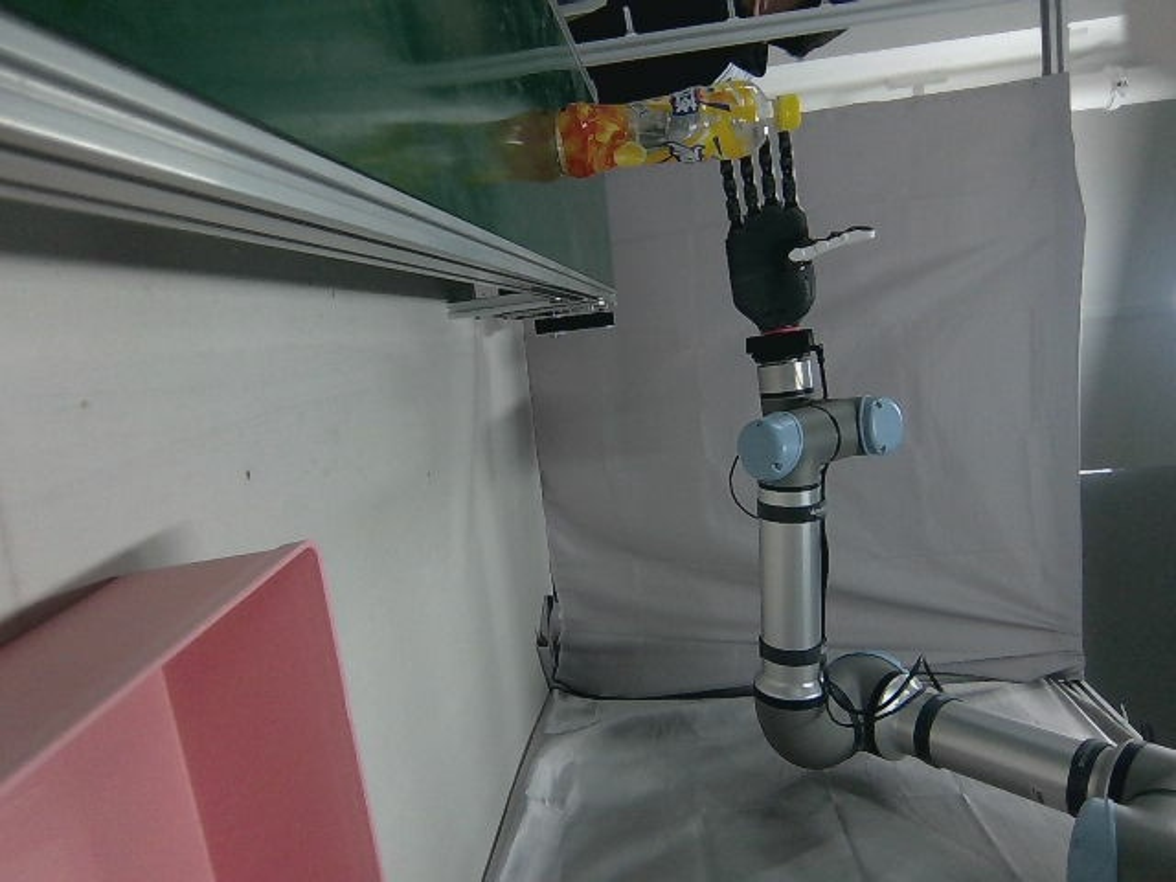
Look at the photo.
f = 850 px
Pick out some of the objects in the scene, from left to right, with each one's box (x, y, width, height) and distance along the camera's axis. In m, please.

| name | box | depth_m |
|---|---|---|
| pink box | [0, 544, 382, 338] | 0.475 |
| yellow capped drink bottle | [555, 81, 246, 97] | 0.891 |

